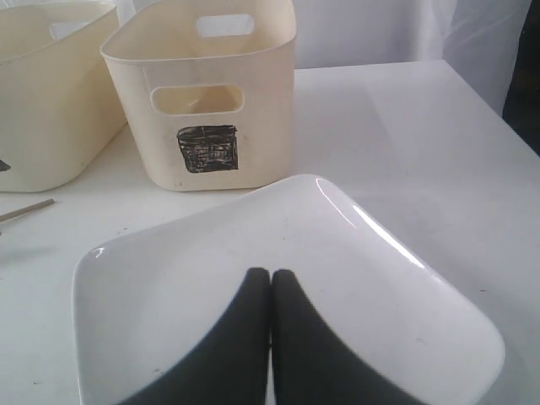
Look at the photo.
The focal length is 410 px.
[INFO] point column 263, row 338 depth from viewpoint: 8.1 cm.
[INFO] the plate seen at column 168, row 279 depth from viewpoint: 33.1 cm.
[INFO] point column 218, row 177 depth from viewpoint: 40.8 cm.
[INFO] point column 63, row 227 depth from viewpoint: 39.3 cm.
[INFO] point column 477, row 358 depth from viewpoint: 26.0 cm.
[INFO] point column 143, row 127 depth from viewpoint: 36.5 cm.
